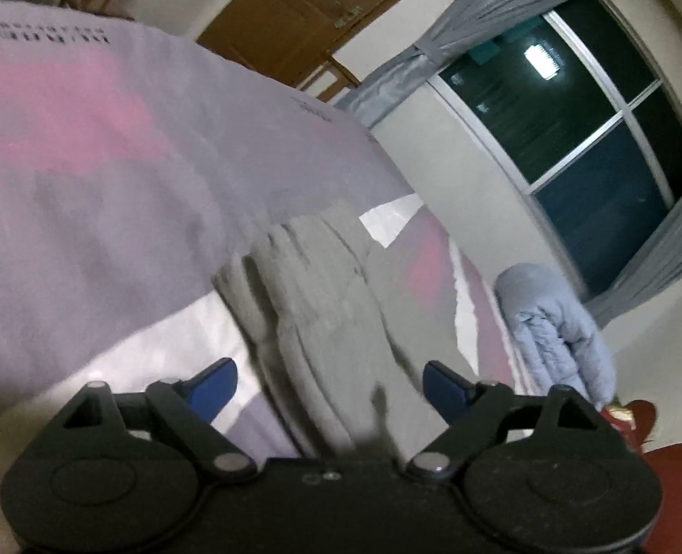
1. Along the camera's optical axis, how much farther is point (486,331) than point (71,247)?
About 1.7 ft.
